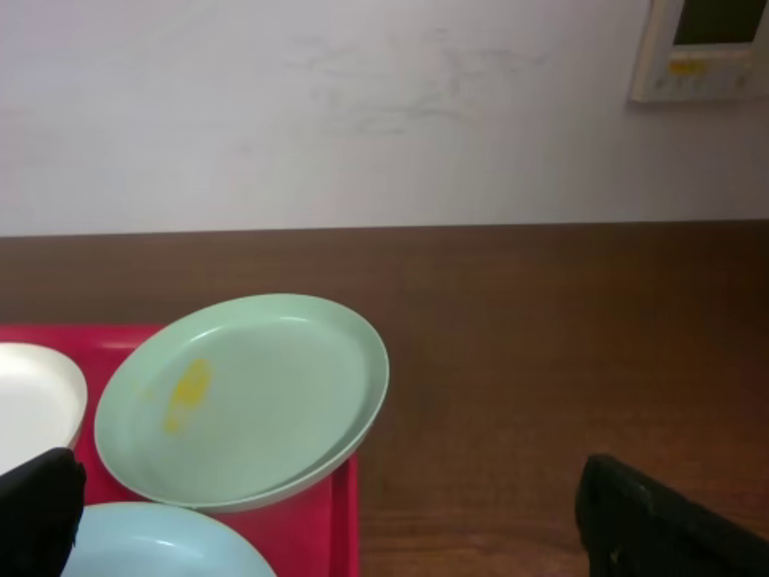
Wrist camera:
Q1. Where would the green plate near [245, 398] land, bottom or top, once the image is given a quarter-turn counterclockwise?
(A) top
(B) bottom
A1. B

Q2. Is it true that the part of the green plate near [245, 398] is anywhere but the right half of the image?
(A) no
(B) yes
A2. B

